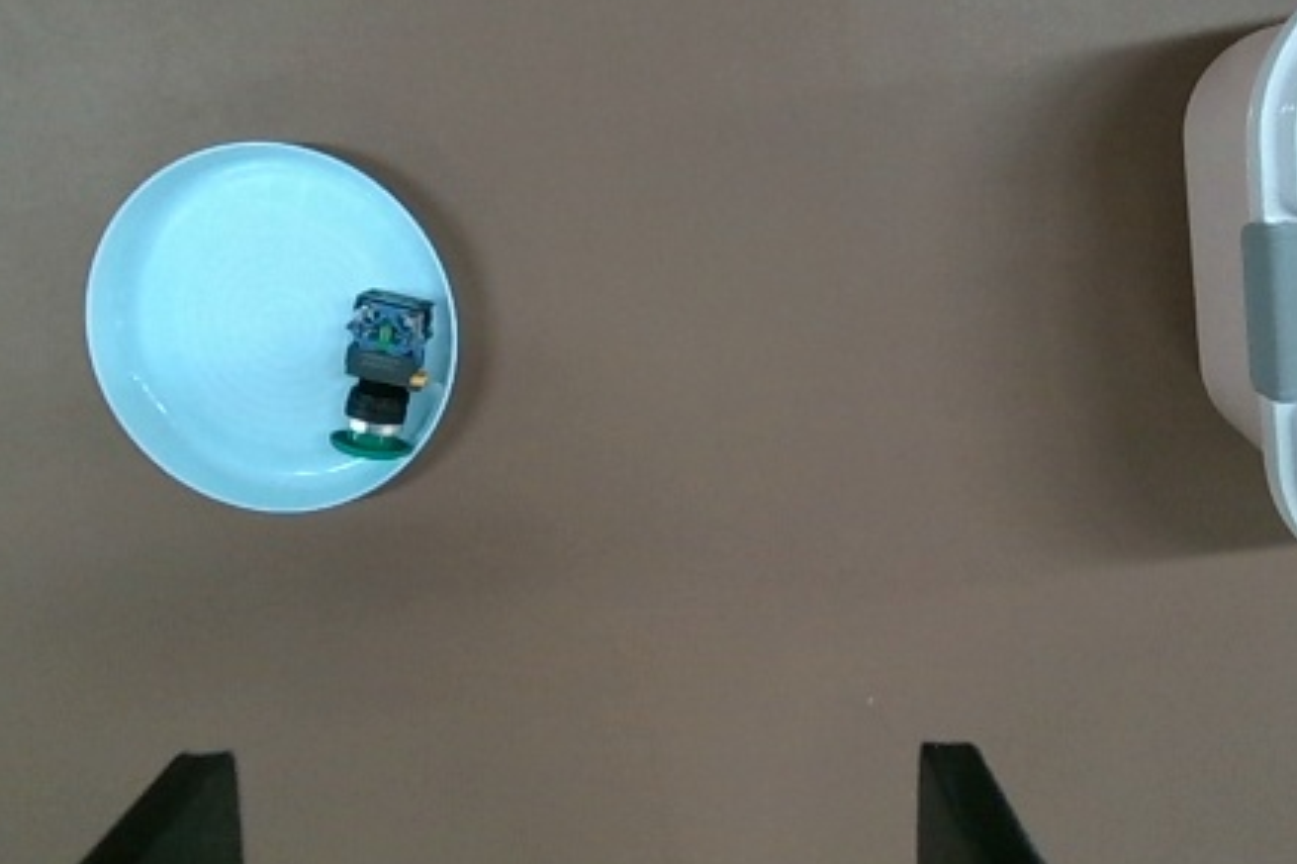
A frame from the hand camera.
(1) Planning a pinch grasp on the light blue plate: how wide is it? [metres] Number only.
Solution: 0.183
